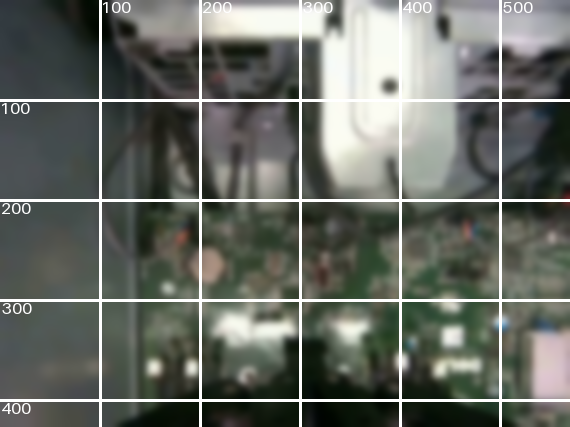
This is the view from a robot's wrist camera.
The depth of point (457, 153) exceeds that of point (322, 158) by 4 in.
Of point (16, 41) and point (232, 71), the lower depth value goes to point (16, 41).
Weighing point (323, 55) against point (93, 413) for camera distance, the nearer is point (323, 55).
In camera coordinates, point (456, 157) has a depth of 9 in.
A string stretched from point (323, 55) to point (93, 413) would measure 7 in.
